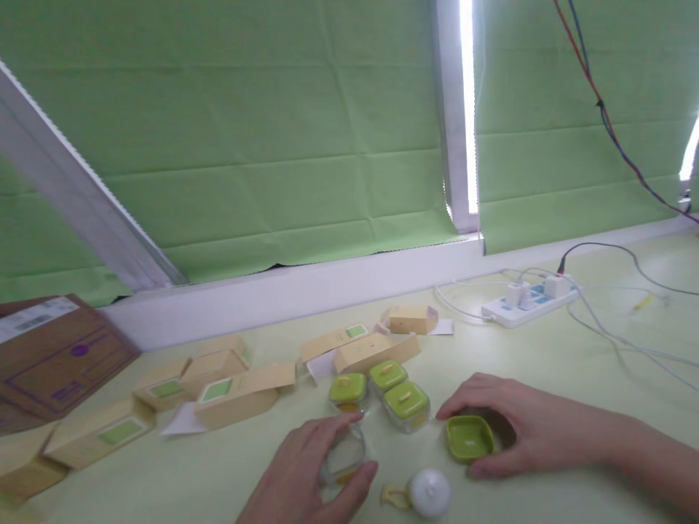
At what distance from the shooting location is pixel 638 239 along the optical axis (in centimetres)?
60.6

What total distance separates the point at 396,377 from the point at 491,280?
435 mm

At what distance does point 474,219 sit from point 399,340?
0.492 metres

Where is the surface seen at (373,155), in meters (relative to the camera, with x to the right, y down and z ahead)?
(0.059, -0.331, 0.561)

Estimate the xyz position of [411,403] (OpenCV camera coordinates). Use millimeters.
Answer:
(69, 208, 251)

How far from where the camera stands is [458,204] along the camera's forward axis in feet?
1.965

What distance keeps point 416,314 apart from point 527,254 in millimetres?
445

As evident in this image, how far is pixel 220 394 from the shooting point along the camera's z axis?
0.346 metres

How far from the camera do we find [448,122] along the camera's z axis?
0.520 meters

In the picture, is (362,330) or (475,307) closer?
(362,330)

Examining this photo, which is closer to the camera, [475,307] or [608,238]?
[475,307]

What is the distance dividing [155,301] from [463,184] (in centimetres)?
80.5

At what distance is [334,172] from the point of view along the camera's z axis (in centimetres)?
56.8

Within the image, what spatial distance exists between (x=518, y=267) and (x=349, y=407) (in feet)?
2.009

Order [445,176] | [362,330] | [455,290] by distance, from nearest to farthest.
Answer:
[362,330] → [455,290] → [445,176]

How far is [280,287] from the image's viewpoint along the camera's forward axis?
56.7 cm

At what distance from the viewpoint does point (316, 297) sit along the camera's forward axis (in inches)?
22.49

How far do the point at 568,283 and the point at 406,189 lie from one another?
465mm

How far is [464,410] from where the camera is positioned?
0.254 m

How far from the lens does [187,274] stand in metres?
0.687

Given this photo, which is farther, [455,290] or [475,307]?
[455,290]

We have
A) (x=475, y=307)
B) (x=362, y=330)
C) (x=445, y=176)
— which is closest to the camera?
(x=362, y=330)

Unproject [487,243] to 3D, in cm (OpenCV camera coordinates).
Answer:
(35.9, -6.5, 56.5)
